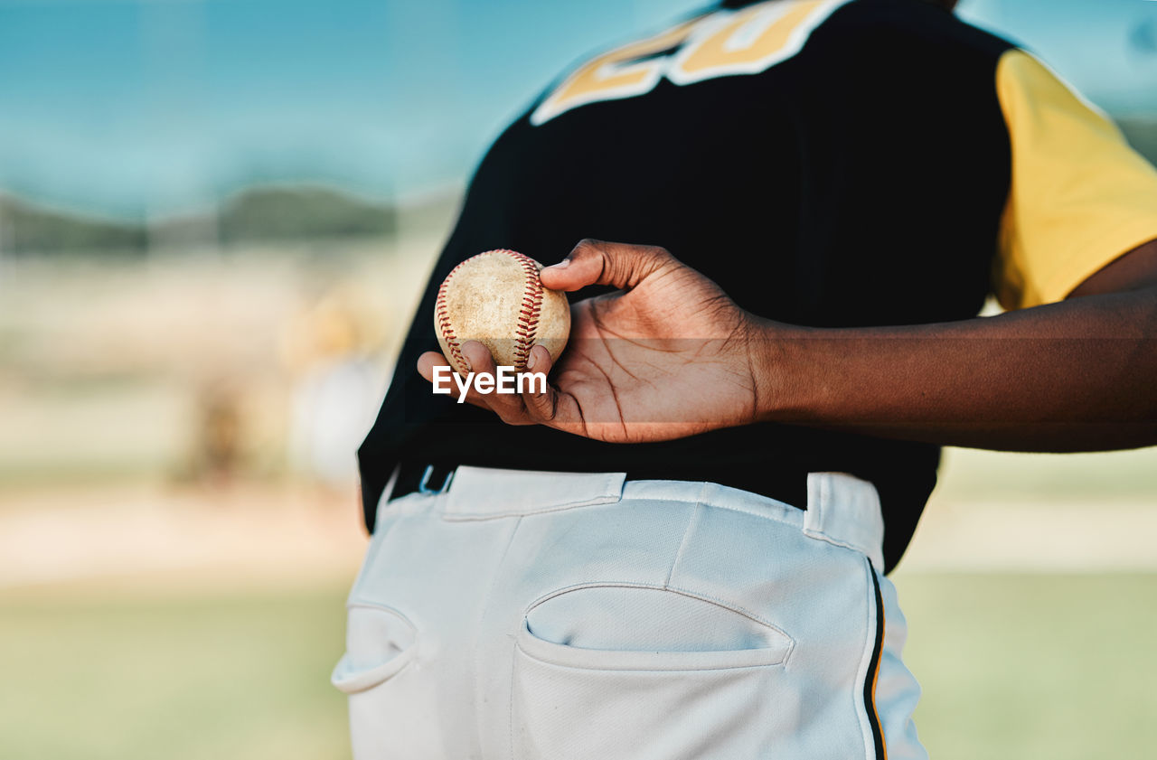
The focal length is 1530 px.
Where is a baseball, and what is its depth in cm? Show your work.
Location: (500, 310)
Edge pixels: (435, 302), (569, 318)
Size in pixels = √((569 − 435)² + (318 − 302)²) = 135 px
Real size ≈ 7.4 cm
Depth = focal length × real size ÷ size in pixels = 1530 × 7.4 ÷ 135 = 83.9 cm
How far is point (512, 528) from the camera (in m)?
0.820
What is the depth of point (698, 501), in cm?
78.7
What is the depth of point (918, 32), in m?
0.881
